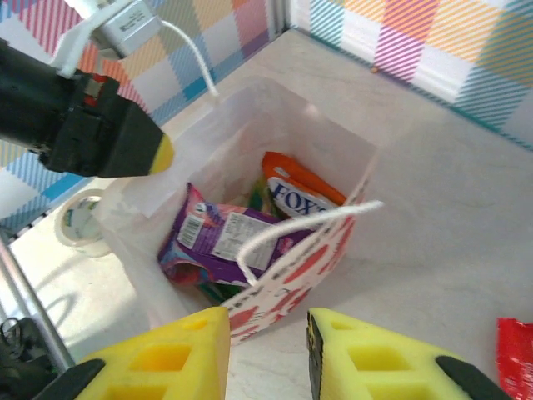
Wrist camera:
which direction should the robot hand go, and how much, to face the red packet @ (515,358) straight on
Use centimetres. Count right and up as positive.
[27.2, -23.6]
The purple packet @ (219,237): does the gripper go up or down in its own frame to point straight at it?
down
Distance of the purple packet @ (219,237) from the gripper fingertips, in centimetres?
24.3
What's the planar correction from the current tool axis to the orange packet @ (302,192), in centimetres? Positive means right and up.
[4.5, -9.1]
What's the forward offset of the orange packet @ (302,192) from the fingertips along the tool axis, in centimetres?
28.8
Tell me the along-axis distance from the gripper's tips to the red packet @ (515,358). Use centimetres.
17.3
